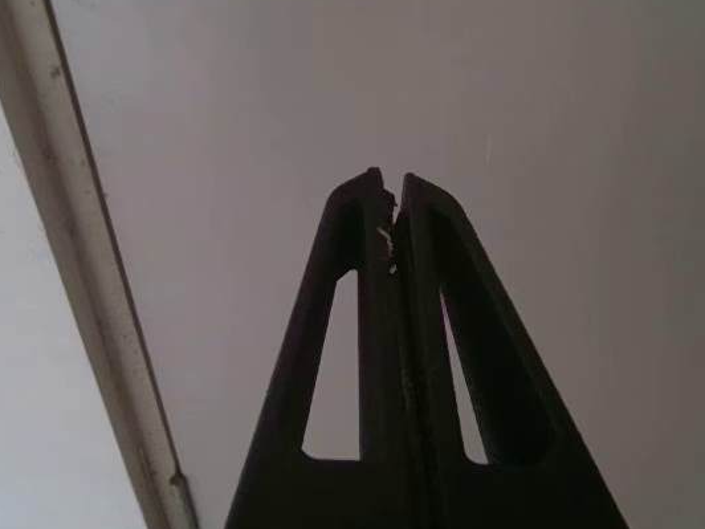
(1) I'd like the distance from the camera to the spot at (216,289). Use millimetres.
Solution: 629 mm.
(2) I'd like the distance from the camera to the spot at (217,496). Use millimetres.
Solution: 816 mm.
(3) I'd like the distance from the camera to the spot at (672,344). Use millimetres.
Solution: 660 mm.
(4) I'd like the distance from the camera to the spot at (536,292). Use millimetres.
Solution: 627 mm.
(5) I'd like the distance from the camera to the spot at (92,4). Use millimetres.
Solution: 477 mm.
(6) I'd like the distance from the camera to the spot at (619,173). Use millimetres.
Solution: 554 mm.
(7) Where along the depth axis is the spot at (39,94), counting from the camera, in millimetres?
Solution: 519 mm.
